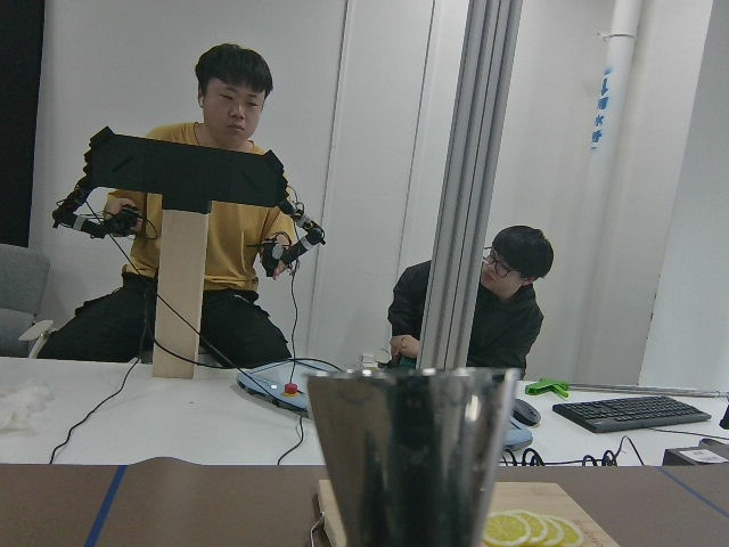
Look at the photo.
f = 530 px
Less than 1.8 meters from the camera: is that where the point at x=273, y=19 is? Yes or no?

no

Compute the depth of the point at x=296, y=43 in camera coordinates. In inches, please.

95.8 inches or so.

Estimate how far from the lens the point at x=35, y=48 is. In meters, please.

I'd estimate 2.110 meters.

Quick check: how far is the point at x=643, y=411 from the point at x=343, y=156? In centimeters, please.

The distance is about 173.0 centimeters.

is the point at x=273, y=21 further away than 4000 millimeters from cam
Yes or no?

no

